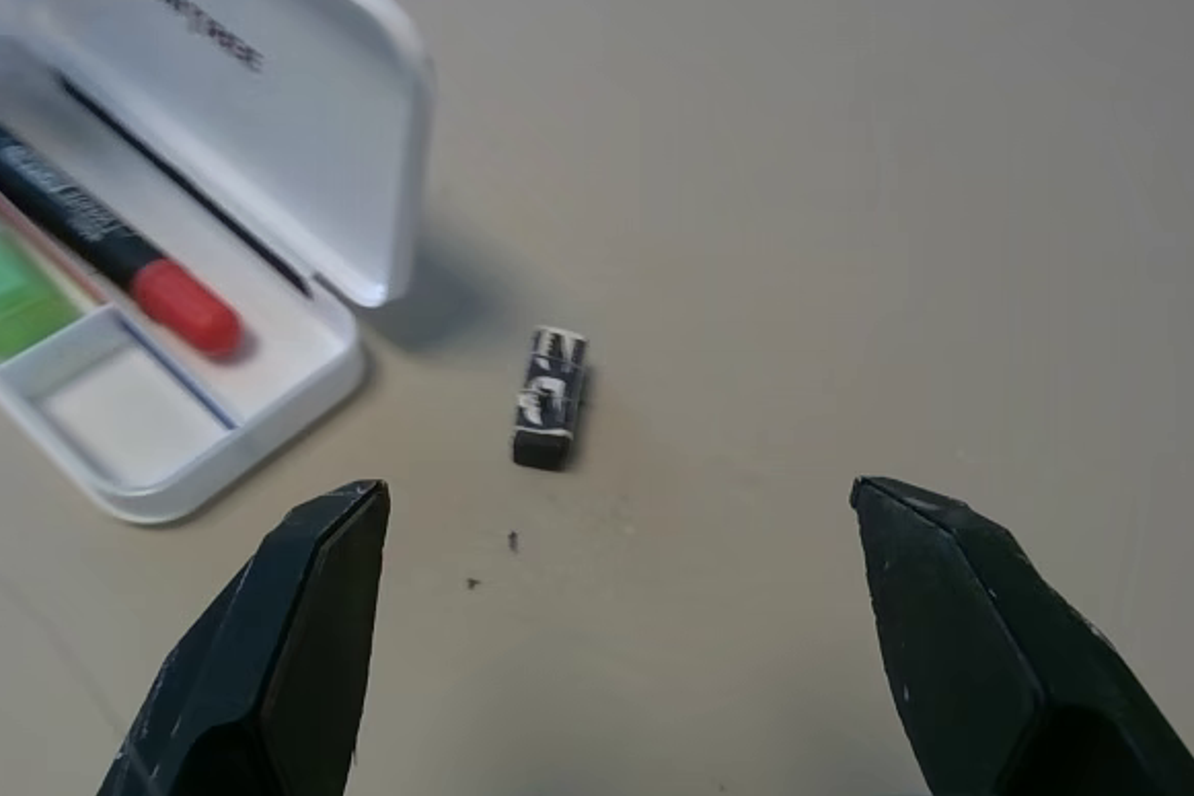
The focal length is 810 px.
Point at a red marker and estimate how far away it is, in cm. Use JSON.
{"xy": [42, 190], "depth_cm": 25.1}
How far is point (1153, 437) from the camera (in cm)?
26.9
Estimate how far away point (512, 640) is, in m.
0.210
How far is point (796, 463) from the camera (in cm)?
24.9
